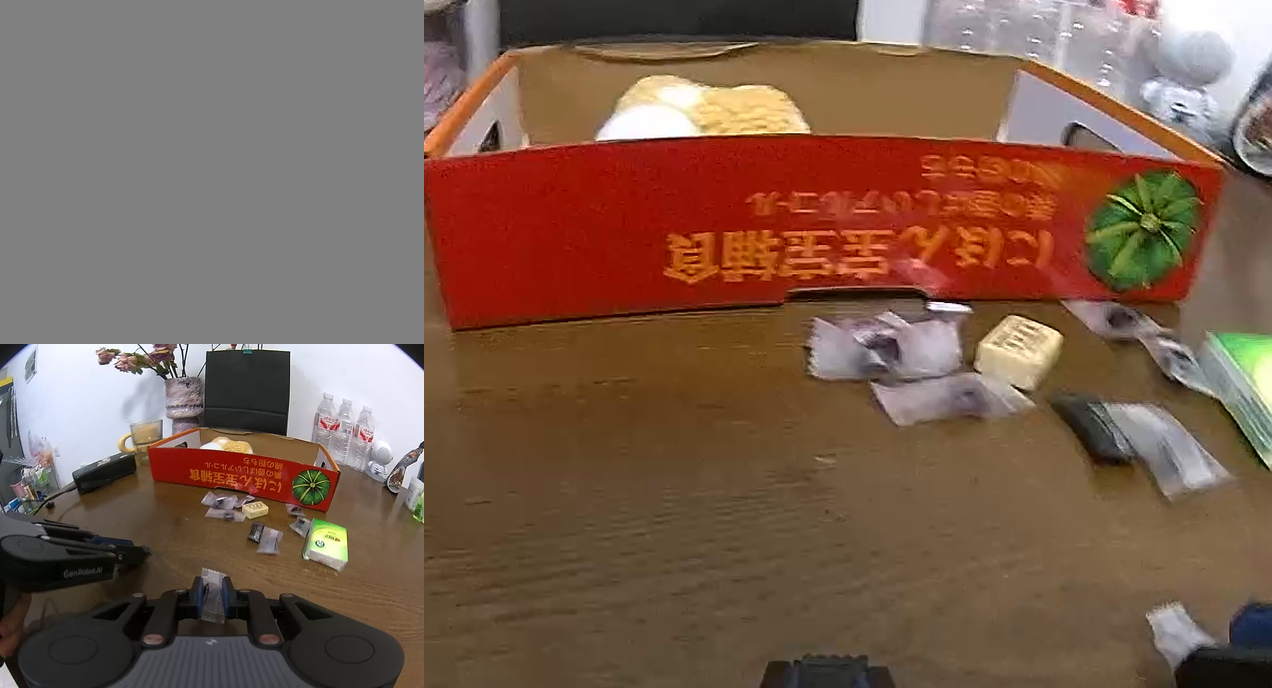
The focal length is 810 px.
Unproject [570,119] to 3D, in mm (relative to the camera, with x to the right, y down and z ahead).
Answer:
(-169, -145, 469)

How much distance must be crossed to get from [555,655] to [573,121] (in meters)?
0.383

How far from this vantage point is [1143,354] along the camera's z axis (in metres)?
0.319

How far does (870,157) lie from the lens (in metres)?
0.291

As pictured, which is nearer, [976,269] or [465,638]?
[465,638]

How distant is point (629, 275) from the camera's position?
0.294m

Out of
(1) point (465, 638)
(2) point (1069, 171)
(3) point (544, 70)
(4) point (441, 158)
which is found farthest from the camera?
(3) point (544, 70)

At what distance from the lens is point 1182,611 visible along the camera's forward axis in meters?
0.194

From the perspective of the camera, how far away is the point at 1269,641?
156 millimetres

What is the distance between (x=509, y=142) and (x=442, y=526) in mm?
278

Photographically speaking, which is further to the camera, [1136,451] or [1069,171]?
[1069,171]

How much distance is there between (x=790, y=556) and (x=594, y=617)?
53mm

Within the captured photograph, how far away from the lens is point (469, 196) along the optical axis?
0.260 m

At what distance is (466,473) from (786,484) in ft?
0.316

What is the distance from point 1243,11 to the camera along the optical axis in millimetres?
712

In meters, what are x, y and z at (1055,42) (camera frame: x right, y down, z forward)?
(0.185, -0.280, 0.681)

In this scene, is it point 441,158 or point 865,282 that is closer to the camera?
point 441,158

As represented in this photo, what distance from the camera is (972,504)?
0.227 metres

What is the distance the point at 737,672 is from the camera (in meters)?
0.169

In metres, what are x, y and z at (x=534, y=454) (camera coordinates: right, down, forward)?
(-0.095, 0.031, 0.229)

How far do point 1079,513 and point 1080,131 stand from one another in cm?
29.6

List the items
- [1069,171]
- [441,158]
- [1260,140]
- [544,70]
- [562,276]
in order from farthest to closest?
[1260,140] → [544,70] → [1069,171] → [562,276] → [441,158]

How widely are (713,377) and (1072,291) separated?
167 millimetres
